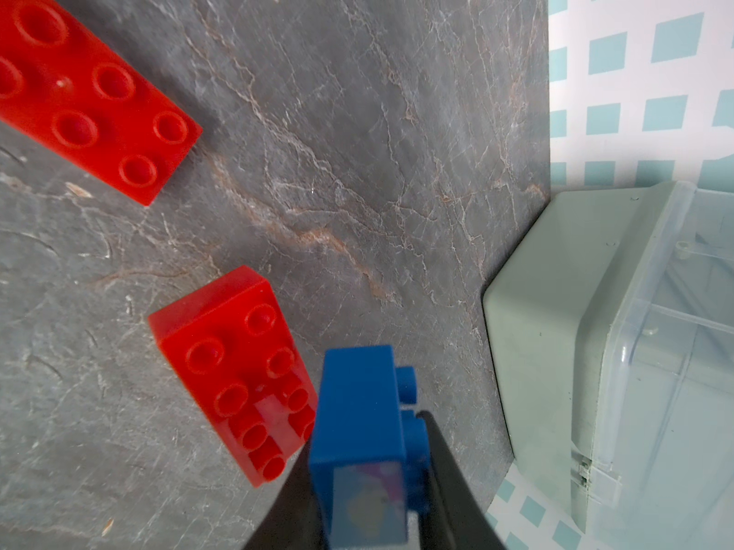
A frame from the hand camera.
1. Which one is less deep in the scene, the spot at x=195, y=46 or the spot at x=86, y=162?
spot at x=86, y=162
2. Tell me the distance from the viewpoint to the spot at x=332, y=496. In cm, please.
6.6
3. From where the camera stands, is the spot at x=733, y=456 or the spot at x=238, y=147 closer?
spot at x=238, y=147
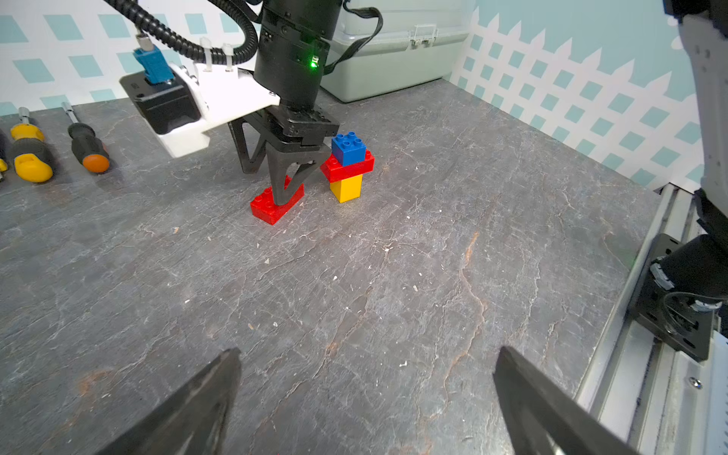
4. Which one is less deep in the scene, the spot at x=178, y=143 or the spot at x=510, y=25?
spot at x=178, y=143
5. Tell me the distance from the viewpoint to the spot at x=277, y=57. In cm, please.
21.0
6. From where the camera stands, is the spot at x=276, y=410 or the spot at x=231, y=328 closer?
spot at x=276, y=410
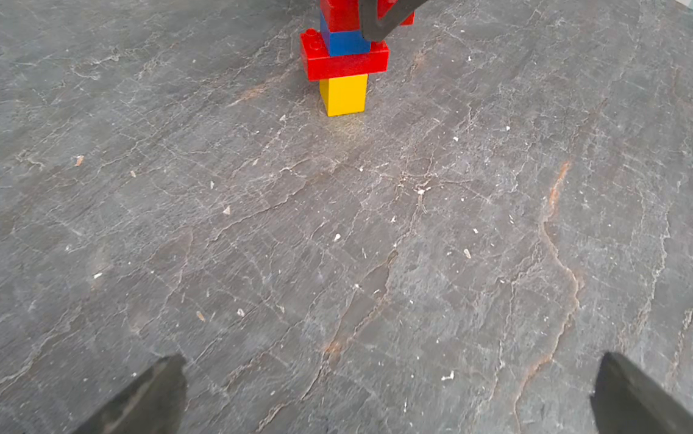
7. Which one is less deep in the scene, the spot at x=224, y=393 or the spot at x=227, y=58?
spot at x=224, y=393
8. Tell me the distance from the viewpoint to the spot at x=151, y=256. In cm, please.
26.8
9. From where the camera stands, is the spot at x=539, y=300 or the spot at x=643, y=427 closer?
spot at x=643, y=427
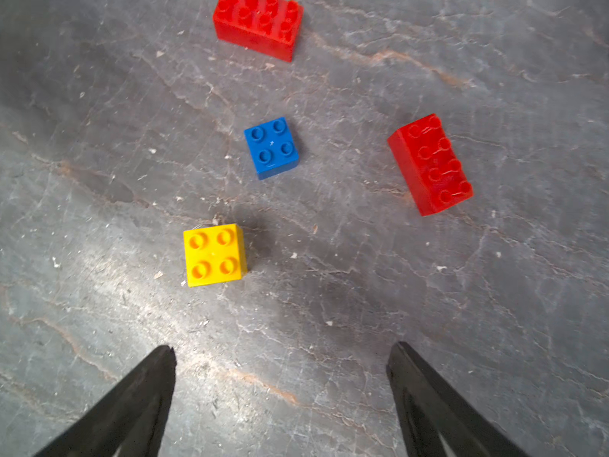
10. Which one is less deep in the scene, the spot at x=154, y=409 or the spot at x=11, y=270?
spot at x=154, y=409
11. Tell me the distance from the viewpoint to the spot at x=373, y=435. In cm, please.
19.3
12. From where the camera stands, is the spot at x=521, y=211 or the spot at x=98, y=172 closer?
spot at x=98, y=172
